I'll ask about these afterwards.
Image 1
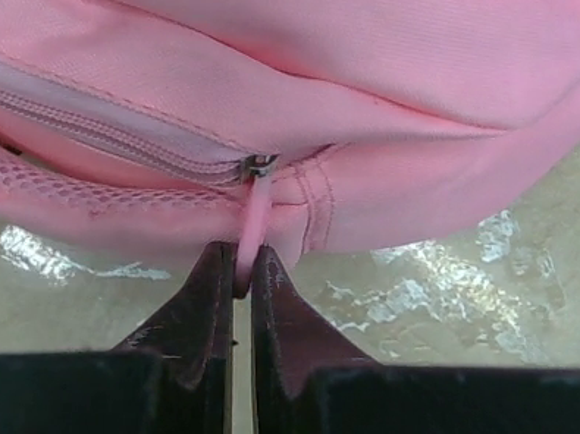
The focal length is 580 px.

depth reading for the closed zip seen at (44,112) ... 12.2 centimeters
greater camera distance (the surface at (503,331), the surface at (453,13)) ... The surface at (503,331)
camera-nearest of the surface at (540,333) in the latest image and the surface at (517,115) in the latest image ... The surface at (517,115) in the latest image
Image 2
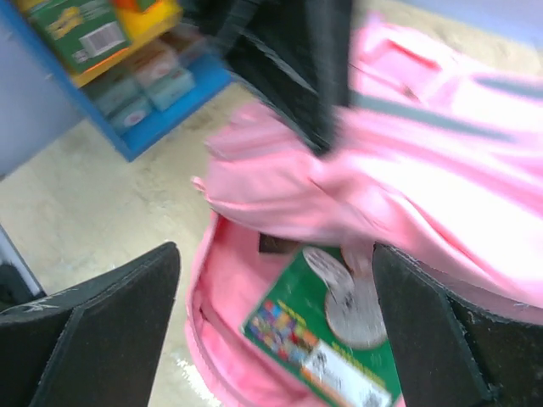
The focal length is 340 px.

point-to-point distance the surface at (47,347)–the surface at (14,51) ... 57.2 centimeters
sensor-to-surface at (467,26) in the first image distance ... 12.4 centimeters
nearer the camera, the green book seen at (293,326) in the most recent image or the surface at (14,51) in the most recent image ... The green book seen at (293,326) in the most recent image
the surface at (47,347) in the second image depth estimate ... 6.3 centimeters
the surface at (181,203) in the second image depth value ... 43.8 centimeters
